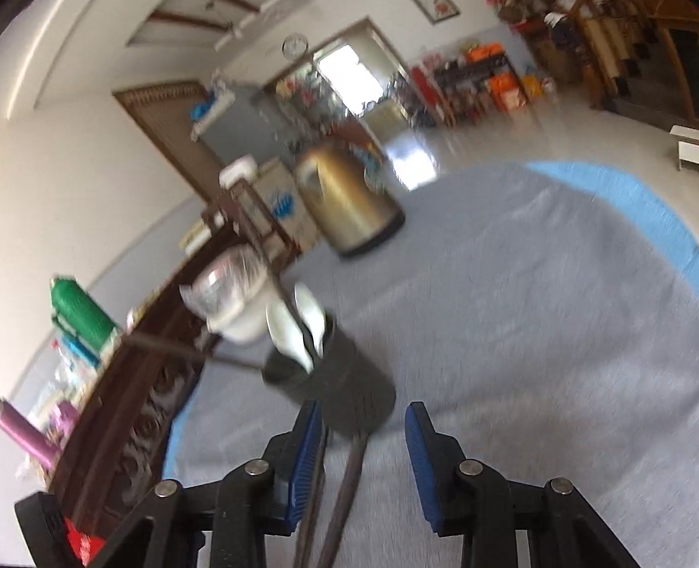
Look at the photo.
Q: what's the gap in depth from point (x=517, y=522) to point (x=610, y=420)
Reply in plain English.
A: 0.085 m, approximately.
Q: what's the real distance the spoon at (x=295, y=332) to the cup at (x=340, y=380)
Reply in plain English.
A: 0.064 m or so.
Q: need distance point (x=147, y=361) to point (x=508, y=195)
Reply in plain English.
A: They're about 0.757 m apart.
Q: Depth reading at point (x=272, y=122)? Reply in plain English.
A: About 2.676 m.
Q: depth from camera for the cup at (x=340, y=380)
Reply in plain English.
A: Its depth is about 0.235 m.
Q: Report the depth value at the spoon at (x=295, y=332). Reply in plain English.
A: Approximately 0.271 m.
